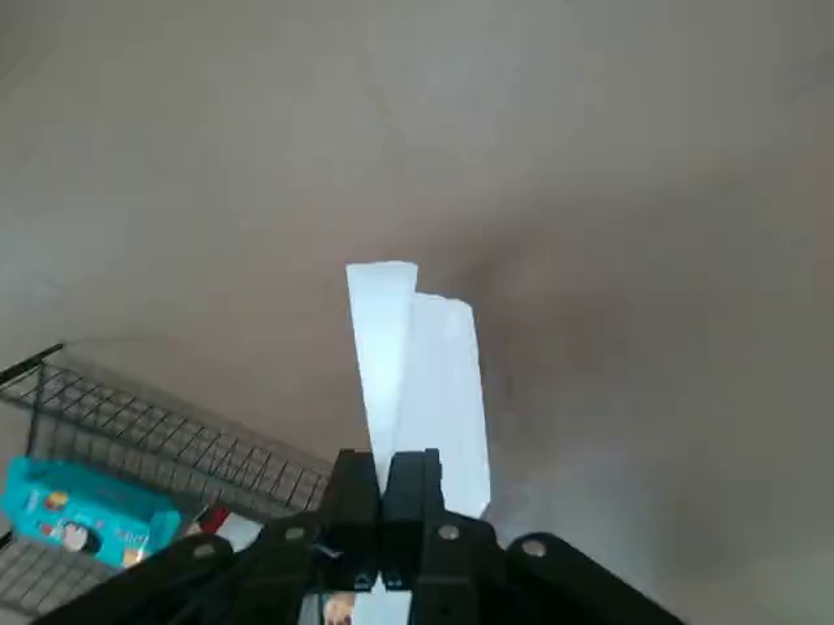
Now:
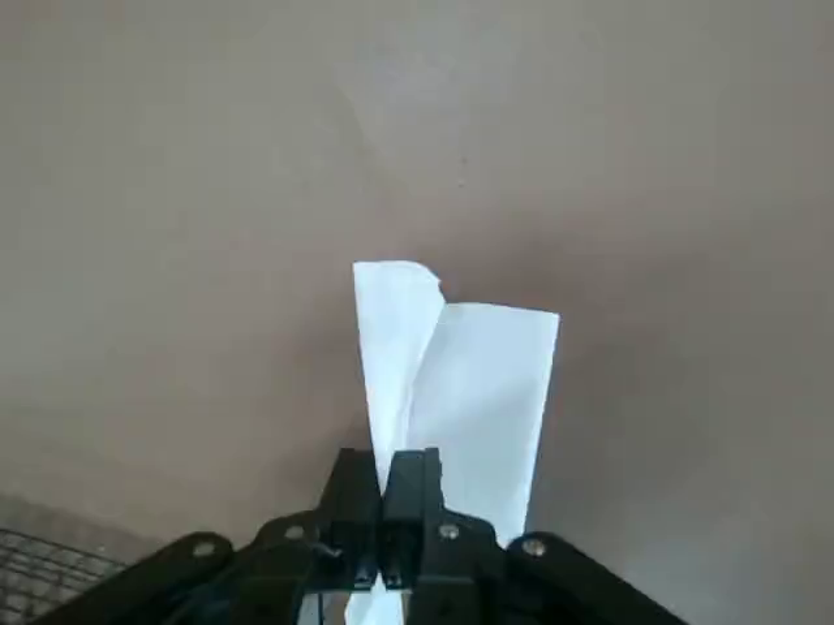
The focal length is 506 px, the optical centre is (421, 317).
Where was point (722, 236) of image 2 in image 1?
[635, 286]
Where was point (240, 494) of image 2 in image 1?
[313, 406]
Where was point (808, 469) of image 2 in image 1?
[669, 431]
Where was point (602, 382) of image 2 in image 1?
[551, 364]
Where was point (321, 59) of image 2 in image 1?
[402, 146]
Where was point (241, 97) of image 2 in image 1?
[348, 162]
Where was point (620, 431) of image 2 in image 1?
[558, 395]
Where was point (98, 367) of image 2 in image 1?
[231, 316]
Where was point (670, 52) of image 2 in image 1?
[618, 172]
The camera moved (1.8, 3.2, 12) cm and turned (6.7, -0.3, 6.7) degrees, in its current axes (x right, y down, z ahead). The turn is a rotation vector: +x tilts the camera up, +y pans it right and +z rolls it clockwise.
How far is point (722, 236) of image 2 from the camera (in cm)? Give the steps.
Same point in image 1: (635, 286)
Lens distortion: small
With the camera's turn undone = (635, 286) rotated by (-6.7, 0.3, -6.7) degrees = (636, 320)
Parallax in x = 636 - 722 = -86 px
Pixels from centre = 636 - 421 = 215 px
Depth = (focal length * move right - pixels from centre * move ahead) / parallax = (506 * 1.8 - 215 * 12) / (-86) = (910.8 - 2580) / (-86) = -1669.2 / (-86) = 19.4 cm
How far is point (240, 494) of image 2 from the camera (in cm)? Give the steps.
Same point in image 1: (313, 406)
Lens distortion: small
With the camera's turn undone = (313, 406) rotated by (-6.7, 0.3, -6.7) degrees = (328, 481)
Parallax in x = 328 - 240 = 88 px
Pixels from centre = 328 - 421 = -93 px
Depth = (focal length * move right - pixels from centre * move ahead) / parallax = (506 * 1.8 - (-93) * 12) / 88 = (910.8 - (-1116)) / 88 = 2026.8 / 88 = 23.0 cm
